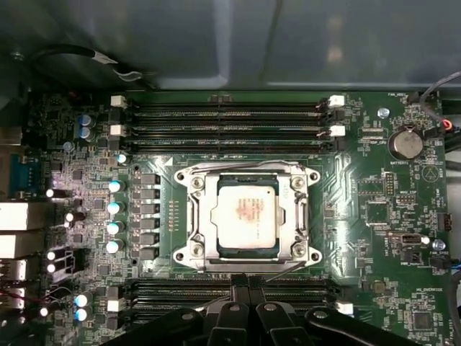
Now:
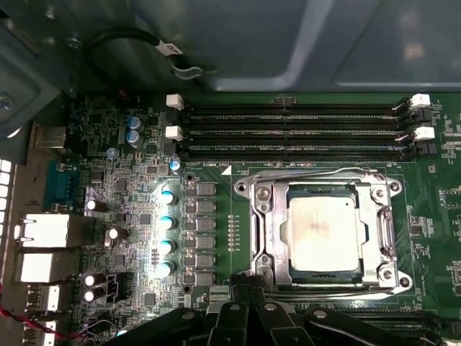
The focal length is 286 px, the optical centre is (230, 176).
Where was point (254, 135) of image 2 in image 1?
[192, 131]
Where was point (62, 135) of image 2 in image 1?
[19, 134]
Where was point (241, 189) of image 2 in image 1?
[180, 178]
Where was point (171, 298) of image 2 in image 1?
[121, 269]
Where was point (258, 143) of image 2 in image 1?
[196, 137]
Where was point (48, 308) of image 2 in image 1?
[17, 278]
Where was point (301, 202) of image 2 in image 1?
[229, 191]
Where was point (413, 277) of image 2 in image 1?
[323, 252]
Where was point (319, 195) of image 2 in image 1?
[245, 184]
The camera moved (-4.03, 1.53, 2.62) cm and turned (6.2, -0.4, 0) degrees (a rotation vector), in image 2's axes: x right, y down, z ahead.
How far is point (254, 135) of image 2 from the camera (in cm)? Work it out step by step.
Match in image 1: (192, 131)
Lens distortion: small
With the camera's turn undone = (192, 131) rotated by (-6.2, 0.4, 0) degrees = (194, 162)
Disparity in x = 194 - 254 = -60 px
Pixels from centre = 194 - 230 = -36 px
Depth = (focal length × move right - pixels from centre × move ahead) / disparity = (286 × (-4.03) - (-36) × 2.62) / (-60) = (-1152.58 - (-94.32)) / (-60) = -1058.26 / (-60) = 17.6 cm
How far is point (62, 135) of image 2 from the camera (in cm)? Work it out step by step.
Match in image 1: (19, 134)
Lens distortion: small
With the camera's turn undone = (19, 134) rotated by (-6.2, 0.4, 0) degrees = (24, 165)
Disparity in x = 24 - 62 = -38 px
Pixels from centre = 24 - 230 = -206 px
Depth = (focal length × move right - pixels from centre × move ahead) / disparity = (286 × (-4.03) - (-206) × 2.62) / (-38) = (-1152.58 - (-539.72)) / (-38) = -612.86 / (-38) = 16.1 cm
